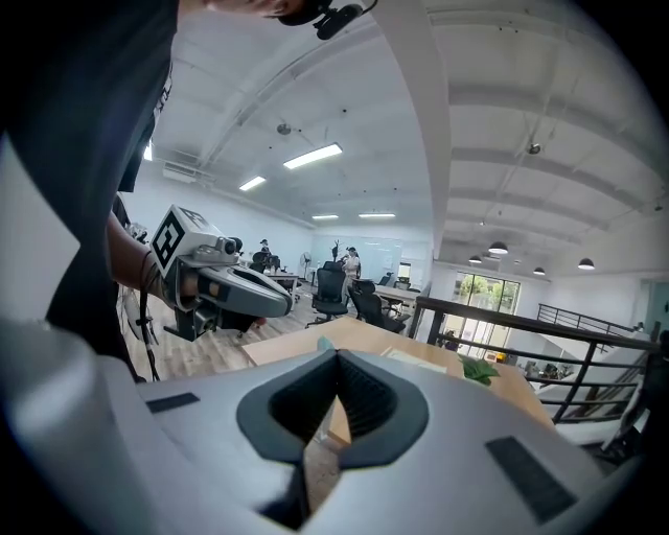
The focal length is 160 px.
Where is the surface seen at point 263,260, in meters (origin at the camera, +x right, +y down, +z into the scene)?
(-0.982, -0.146, 2.046)

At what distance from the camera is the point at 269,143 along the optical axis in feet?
9.86

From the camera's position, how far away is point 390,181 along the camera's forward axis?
13.660ft

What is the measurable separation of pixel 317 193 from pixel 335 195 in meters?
0.69

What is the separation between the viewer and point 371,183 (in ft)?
14.62

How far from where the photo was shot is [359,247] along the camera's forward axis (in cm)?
626.9

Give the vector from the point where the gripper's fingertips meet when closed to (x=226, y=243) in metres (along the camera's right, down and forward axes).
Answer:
(-0.136, -0.089, 0.074)

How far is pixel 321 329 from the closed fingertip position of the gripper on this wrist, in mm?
871

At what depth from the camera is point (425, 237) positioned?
531.9cm

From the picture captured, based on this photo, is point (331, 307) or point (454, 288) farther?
point (454, 288)

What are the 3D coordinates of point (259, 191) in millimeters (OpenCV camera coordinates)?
(-2730, -2870, 5002)

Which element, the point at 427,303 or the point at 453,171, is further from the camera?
the point at 453,171

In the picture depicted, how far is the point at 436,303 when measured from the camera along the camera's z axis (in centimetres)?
98.1

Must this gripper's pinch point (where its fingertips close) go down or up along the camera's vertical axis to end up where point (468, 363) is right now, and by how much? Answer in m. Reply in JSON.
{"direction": "down", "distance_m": 0.289}

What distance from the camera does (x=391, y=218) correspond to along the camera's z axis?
19.091ft

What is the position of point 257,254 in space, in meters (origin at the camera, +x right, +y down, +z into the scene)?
(-1.027, -0.223, 1.946)

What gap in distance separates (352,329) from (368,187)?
16.263ft

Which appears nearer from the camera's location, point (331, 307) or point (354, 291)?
point (354, 291)

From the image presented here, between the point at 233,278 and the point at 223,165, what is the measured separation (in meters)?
5.91

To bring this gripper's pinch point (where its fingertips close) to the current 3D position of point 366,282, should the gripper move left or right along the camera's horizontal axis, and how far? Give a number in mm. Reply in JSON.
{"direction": "right", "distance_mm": 322}

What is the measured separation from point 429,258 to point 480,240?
3183mm

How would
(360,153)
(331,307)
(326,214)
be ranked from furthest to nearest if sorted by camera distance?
1. (326,214)
2. (360,153)
3. (331,307)

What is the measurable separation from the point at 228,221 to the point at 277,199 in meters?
2.03

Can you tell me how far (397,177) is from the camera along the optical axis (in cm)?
387.7

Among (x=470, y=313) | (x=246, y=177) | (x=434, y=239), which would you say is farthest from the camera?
(x=246, y=177)

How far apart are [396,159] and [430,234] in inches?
126.46

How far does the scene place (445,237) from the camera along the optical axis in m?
6.76
